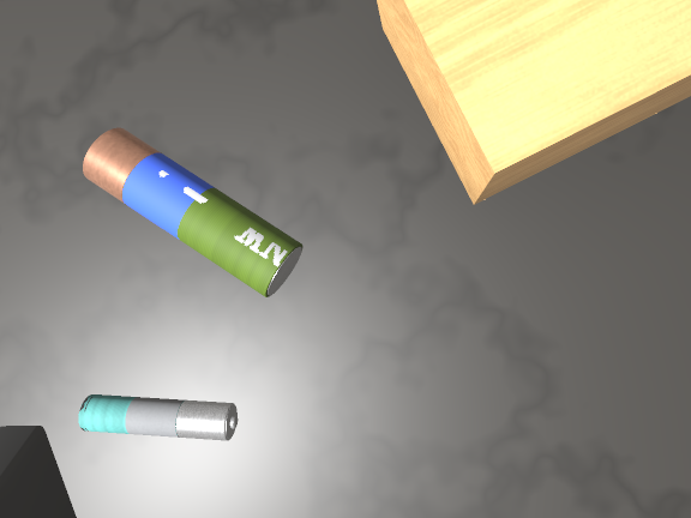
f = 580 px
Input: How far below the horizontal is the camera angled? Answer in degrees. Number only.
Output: 81
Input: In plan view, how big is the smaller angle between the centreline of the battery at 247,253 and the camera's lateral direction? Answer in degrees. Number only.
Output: 33
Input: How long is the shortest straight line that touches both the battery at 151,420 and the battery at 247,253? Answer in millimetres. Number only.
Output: 33
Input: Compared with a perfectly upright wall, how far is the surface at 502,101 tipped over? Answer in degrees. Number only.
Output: 90
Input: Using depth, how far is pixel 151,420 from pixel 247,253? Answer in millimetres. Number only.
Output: 57
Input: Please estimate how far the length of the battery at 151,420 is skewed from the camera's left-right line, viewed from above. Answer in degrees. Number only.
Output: 2
